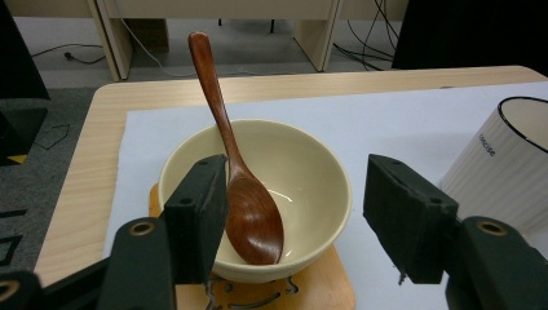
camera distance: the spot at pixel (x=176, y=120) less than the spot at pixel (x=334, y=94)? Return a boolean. true
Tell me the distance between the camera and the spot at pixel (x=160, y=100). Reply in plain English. Roughly 38 centimetres.
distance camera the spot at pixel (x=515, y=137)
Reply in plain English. About 20 centimetres.
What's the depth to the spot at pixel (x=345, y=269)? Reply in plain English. Roughly 21 centimetres from the viewpoint.
